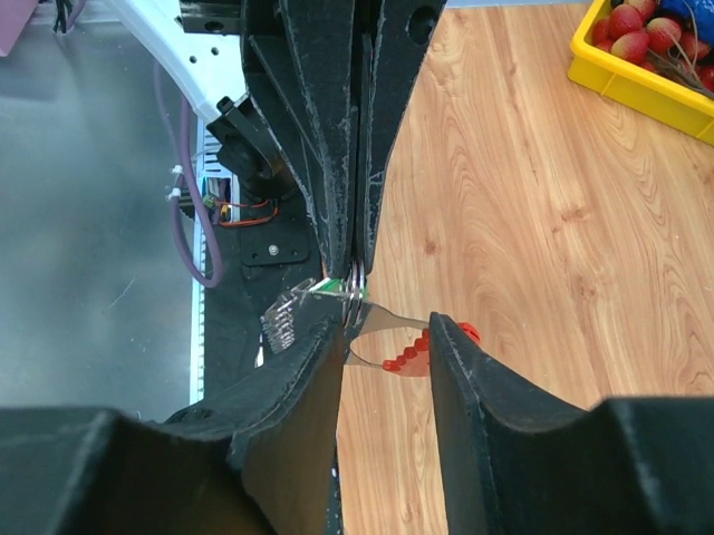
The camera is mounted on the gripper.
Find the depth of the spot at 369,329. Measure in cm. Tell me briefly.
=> Relative to the camera, the spot at 369,329 sits at a depth of 17.6 cm.
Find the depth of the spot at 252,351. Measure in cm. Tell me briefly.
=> Relative to the camera, the spot at 252,351 sits at a depth of 46.9 cm.
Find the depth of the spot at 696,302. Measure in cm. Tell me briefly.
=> Relative to the camera, the spot at 696,302 sits at a depth of 48.2 cm.
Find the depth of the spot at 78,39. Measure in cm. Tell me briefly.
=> Relative to the camera, the spot at 78,39 sits at a depth of 61.4 cm.
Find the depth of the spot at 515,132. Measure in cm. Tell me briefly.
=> Relative to the camera, the spot at 515,132 sits at a depth of 56.1 cm.
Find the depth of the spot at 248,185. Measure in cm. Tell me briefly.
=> Relative to the camera, the spot at 248,185 sits at a depth of 48.9 cm.
